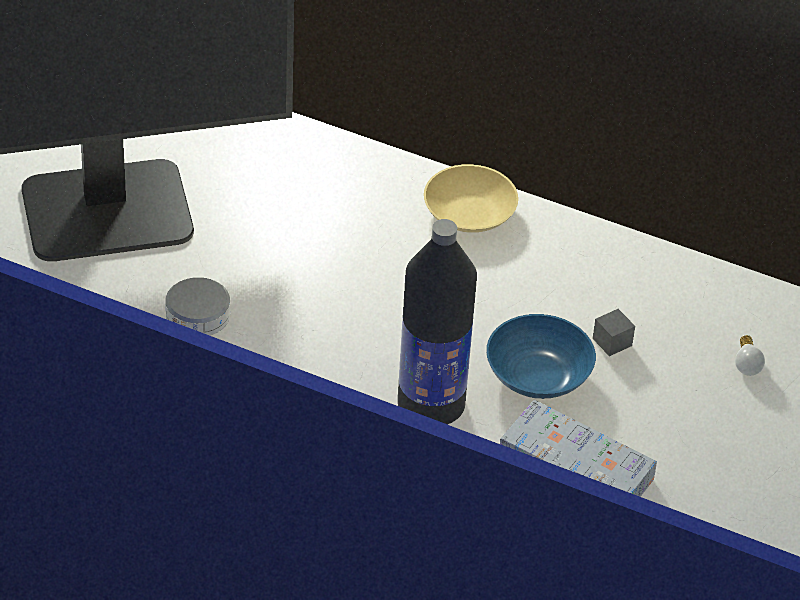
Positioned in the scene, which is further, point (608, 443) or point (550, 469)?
point (608, 443)

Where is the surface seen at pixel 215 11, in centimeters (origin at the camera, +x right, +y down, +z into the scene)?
(-23.9, -37.4, 325.4)

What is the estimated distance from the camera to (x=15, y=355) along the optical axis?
2.85 metres

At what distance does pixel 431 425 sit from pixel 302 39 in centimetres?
150.1

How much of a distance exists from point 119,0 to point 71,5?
61 mm

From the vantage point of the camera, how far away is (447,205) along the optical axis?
137.69 inches

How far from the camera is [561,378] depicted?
10.745ft

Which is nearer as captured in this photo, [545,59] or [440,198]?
[440,198]

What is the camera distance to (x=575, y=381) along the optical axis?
10.689 feet

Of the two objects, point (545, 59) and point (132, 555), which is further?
point (545, 59)

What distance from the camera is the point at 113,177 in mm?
3430

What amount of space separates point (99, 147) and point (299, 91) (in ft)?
2.50

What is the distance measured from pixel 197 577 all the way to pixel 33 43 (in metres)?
0.74

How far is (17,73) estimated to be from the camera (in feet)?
10.66

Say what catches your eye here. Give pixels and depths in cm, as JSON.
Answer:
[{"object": "monitor", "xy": [127, 92], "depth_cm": 331.6}, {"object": "bottle", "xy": [437, 327], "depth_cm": 308.1}]

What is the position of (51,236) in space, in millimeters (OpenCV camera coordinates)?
(-473, -86, 3412)

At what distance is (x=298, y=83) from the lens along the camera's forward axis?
4.08 m

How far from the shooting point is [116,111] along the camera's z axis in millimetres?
3334
